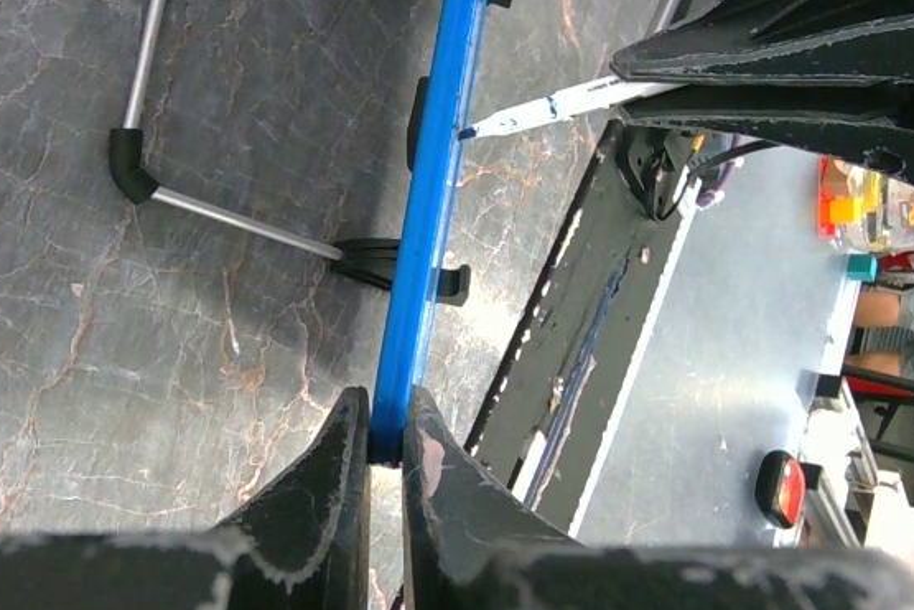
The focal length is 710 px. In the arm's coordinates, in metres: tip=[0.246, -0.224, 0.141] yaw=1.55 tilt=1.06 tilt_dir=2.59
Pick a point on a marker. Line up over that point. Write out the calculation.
Marker: at (603, 93)
Spot straight below the gripper: (130, 359)
Offset right in the image ≈ 0.107 m
Offset up in the image ≈ 0.087 m
Image right, in the arm's axes = (cos(yaw), sin(yaw)) = (cos(1.55), sin(1.55)) = (0.021, 1.000)
Image up, in the arm's axes = (-sin(yaw), cos(yaw)) = (-1.000, 0.021)
Move = offset right × image right + offset up × image up = 0.107 × (0.021, 1.000) + 0.087 × (-1.000, 0.021) = (-0.085, 0.109) m
New position = tip + move = (0.246, -0.224) + (-0.085, 0.109) = (0.161, -0.115) m
Distance to move = √((-0.085)² + 0.109²) = 0.138 m
Lined up already (within 0.02 m)? 0.138 ≥ 0.02, so no
